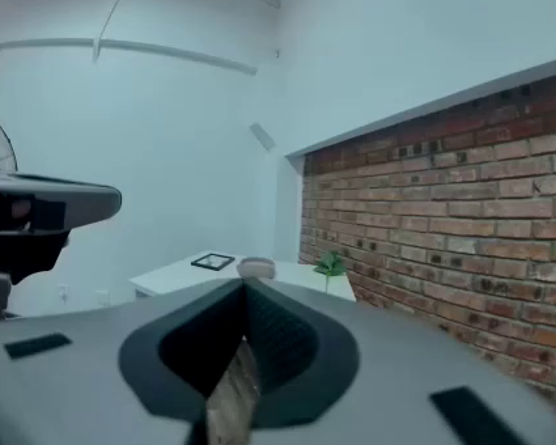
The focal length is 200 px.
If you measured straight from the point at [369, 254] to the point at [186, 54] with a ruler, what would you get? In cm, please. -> ~174.2 centimeters
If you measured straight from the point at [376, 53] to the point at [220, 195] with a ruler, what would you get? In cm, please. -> ~119.9 centimeters
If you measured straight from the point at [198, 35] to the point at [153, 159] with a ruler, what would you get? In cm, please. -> ~103.5 centimeters
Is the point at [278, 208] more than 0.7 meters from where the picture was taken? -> yes
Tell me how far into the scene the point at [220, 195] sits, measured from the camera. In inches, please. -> ~51.1 inches
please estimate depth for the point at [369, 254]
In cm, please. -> ~94.1 centimeters
